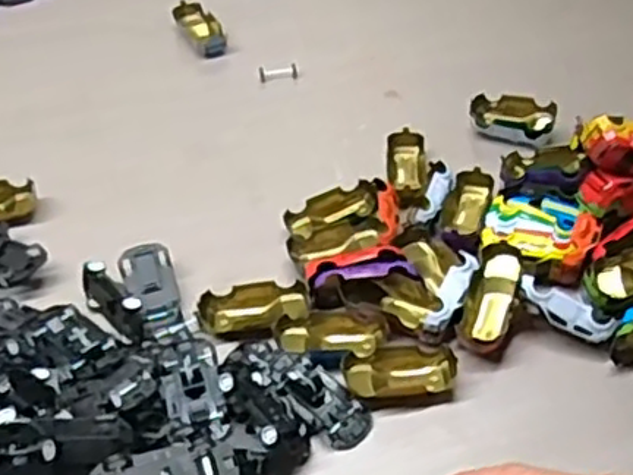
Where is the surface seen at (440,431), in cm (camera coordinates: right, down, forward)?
(6.9, 10.8, 44.7)

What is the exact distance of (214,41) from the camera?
71.8cm

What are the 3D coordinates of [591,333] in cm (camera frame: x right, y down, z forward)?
(16.1, 5.6, 46.2)

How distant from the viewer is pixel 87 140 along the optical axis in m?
0.64

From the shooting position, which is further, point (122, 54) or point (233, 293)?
point (122, 54)

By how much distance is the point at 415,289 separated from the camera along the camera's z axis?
498 millimetres

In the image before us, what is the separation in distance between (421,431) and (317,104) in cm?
30.6

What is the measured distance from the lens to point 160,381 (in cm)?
45.2

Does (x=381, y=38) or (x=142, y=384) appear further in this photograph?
(x=381, y=38)

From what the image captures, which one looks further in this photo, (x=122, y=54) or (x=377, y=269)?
(x=122, y=54)

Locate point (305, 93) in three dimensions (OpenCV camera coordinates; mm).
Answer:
(-7, -115, 672)

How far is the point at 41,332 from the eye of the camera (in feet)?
1.58

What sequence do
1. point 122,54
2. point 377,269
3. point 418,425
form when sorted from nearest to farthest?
point 418,425 < point 377,269 < point 122,54

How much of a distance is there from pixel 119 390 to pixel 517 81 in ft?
1.38

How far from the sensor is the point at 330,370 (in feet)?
1.50

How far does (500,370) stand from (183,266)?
0.21 metres

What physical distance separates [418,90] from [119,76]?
0.24 metres

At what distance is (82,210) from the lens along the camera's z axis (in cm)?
57.9

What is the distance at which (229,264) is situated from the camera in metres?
0.53

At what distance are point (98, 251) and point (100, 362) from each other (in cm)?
10.9

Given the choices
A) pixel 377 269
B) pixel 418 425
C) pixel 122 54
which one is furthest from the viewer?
pixel 122 54

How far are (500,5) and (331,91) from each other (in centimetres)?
22.1

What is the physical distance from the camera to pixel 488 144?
24.32 inches
